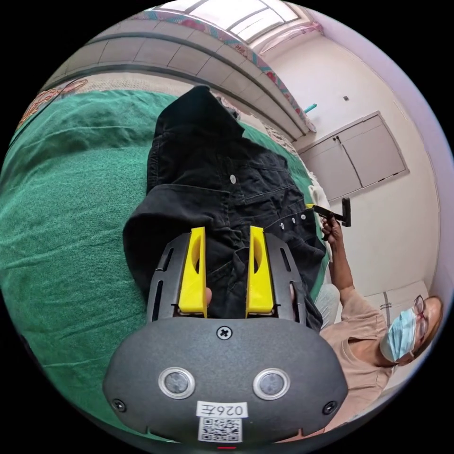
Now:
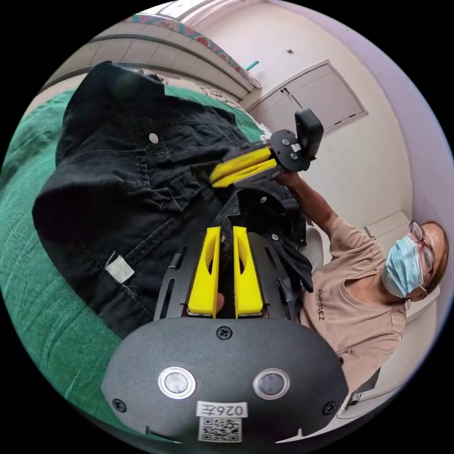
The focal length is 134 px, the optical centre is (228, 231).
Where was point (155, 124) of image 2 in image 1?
[234, 164]
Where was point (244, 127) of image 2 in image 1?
[296, 176]
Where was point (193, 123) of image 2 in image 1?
[260, 168]
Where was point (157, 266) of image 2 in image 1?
[220, 291]
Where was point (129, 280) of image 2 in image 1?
hidden
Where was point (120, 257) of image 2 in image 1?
hidden
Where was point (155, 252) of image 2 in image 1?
[222, 280]
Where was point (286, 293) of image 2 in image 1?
on the gripper
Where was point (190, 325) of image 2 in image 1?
on the gripper
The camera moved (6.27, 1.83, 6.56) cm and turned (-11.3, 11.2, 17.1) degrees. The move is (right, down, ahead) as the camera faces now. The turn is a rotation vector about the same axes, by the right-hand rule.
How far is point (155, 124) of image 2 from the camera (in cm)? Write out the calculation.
Match in image 1: (234, 164)
Lens distortion: too large to triangulate
Depth by eye ≈ 21.7 cm
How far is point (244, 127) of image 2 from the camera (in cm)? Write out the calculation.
Match in image 1: (296, 176)
Lens distortion: too large to triangulate
Depth by eye ≈ 69.0 cm
